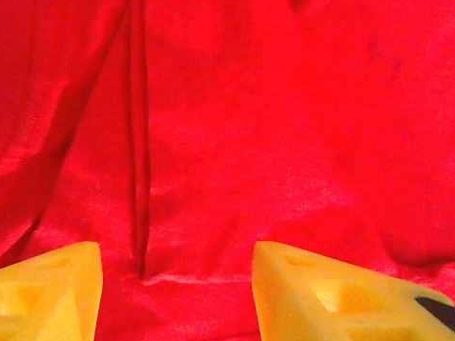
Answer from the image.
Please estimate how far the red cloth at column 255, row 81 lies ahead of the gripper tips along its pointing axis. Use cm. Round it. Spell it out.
Seven centimetres
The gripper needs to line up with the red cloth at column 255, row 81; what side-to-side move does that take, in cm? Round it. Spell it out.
Right three centimetres
